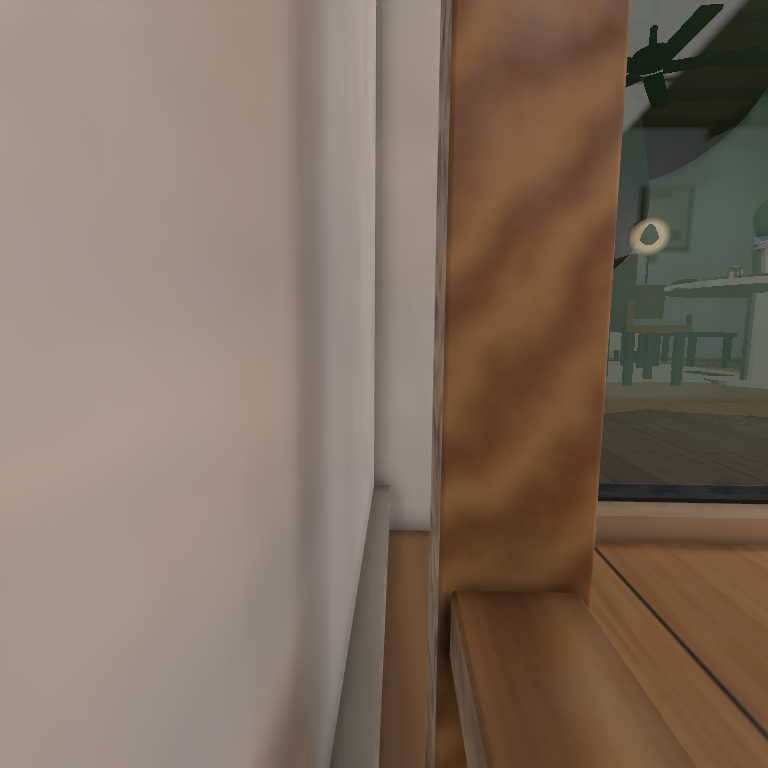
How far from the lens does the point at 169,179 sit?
3.18 inches

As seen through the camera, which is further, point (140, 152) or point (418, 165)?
point (418, 165)

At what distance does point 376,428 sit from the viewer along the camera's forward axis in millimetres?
823

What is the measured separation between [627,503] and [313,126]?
898mm

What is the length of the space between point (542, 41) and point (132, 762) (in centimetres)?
21.6

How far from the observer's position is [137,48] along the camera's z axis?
0.232 feet

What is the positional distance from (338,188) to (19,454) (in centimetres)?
29.5

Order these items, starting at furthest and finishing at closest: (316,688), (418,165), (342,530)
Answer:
(418,165)
(342,530)
(316,688)

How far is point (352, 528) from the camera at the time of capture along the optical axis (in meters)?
0.430

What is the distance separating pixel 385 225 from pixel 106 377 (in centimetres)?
77.0

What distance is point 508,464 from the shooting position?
16.5cm

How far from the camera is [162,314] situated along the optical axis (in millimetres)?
79

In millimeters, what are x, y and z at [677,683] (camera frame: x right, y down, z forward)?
(322, 329, 478)

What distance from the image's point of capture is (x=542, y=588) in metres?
0.170

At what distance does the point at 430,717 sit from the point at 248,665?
122mm

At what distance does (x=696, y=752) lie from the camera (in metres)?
0.399

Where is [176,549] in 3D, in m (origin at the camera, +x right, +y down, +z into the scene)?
(-0.041, 0.032, 0.085)

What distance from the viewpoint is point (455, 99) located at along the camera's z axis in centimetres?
15.0

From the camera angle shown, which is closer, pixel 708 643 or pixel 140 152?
pixel 140 152

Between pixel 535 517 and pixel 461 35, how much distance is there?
6.83 inches

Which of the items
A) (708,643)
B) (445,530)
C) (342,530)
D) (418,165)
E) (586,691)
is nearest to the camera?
(586,691)

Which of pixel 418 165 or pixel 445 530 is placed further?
pixel 418 165

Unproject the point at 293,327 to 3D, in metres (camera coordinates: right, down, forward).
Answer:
(-0.037, -0.023, 0.178)
